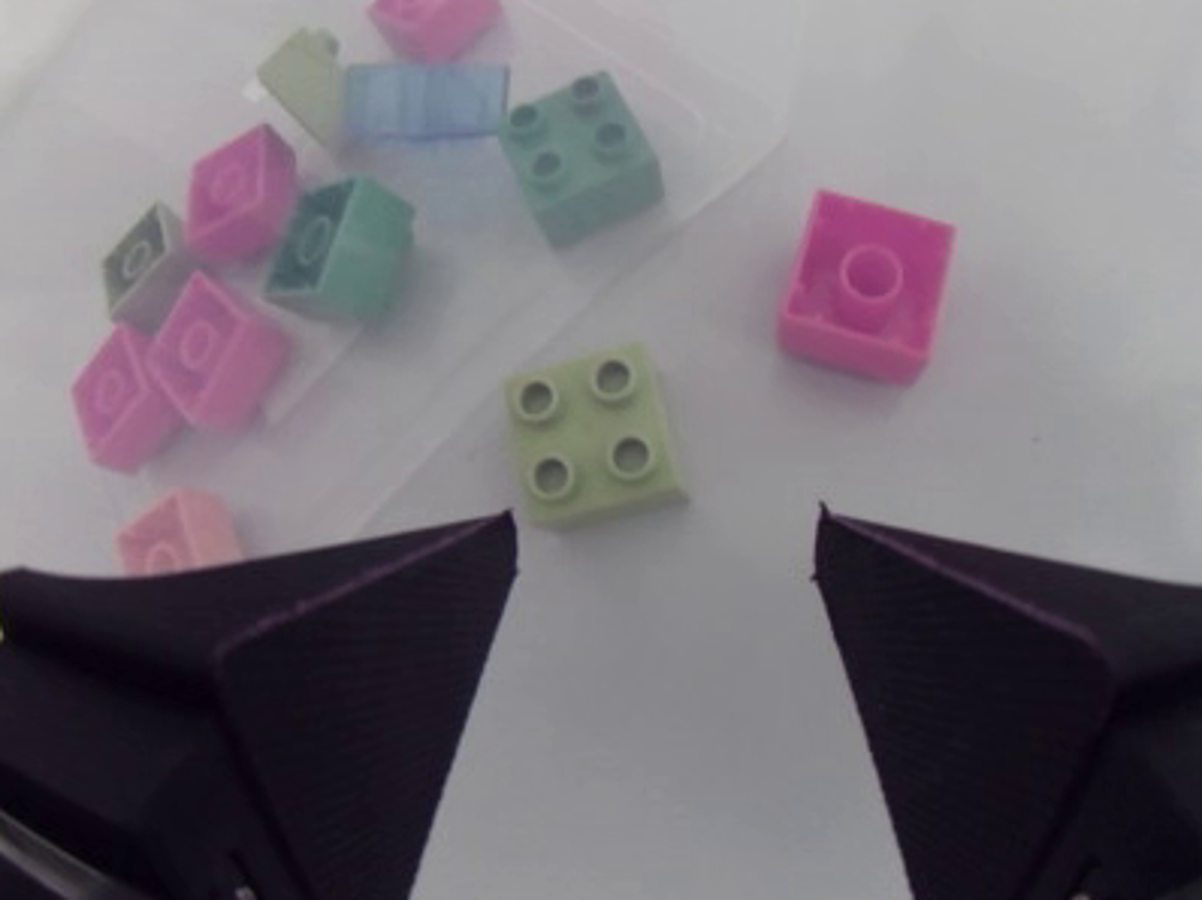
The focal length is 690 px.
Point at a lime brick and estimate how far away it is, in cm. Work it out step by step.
Location: (596, 433)
Endpoints: (570, 361), (610, 515)
Span in the image = sqrt((610 - 570)^2 + (515 - 361)^2) = 159 px
Physical span ≈ 3.2 cm
Distance = focal length * physical span / span in the image = 690 * 3.2 / 159 = 13.9 cm
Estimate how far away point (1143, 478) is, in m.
0.130
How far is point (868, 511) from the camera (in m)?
0.139
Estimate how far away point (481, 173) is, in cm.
18.3
